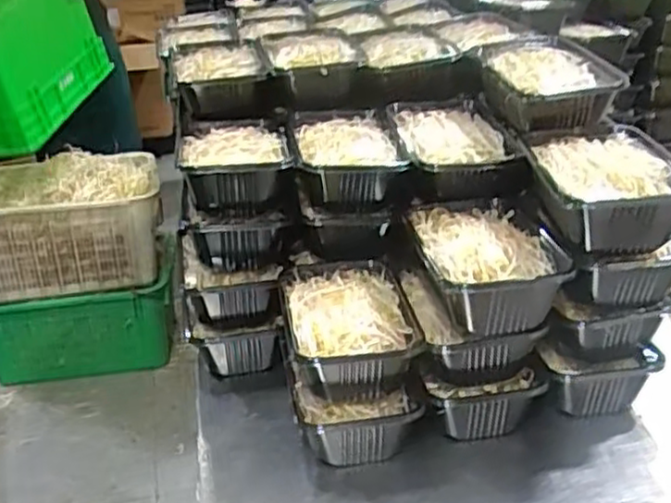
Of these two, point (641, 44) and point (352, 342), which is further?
point (641, 44)

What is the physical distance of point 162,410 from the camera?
84.77 inches

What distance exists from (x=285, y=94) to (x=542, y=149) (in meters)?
0.331

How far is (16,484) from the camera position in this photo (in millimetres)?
1893

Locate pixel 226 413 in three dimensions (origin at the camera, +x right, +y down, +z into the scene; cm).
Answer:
(-11.8, 17.6, 78.2)

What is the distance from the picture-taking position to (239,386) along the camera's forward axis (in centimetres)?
82.8

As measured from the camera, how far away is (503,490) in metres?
0.660

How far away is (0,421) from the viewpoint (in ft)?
7.077

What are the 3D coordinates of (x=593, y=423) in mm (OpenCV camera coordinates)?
(258, 173, 726)

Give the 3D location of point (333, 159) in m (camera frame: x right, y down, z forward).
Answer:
(-0.002, -0.095, 0.749)

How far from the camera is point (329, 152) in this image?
763 millimetres

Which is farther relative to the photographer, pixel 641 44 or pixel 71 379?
pixel 71 379

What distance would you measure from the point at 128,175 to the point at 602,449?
1819mm

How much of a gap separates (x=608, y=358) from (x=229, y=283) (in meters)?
0.397

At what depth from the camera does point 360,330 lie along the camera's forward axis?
0.667 m

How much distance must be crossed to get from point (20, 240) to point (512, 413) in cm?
173.3

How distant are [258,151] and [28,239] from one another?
4.912 ft

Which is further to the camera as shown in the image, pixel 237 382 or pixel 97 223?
pixel 97 223

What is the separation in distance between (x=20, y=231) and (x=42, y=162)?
1.101 ft

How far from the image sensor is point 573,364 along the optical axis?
720 mm

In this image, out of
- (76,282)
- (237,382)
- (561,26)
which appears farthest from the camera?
(76,282)

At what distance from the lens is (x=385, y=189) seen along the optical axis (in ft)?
2.509

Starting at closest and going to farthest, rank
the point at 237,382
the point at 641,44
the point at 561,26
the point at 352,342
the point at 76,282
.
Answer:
the point at 352,342 < the point at 237,382 < the point at 561,26 < the point at 641,44 < the point at 76,282
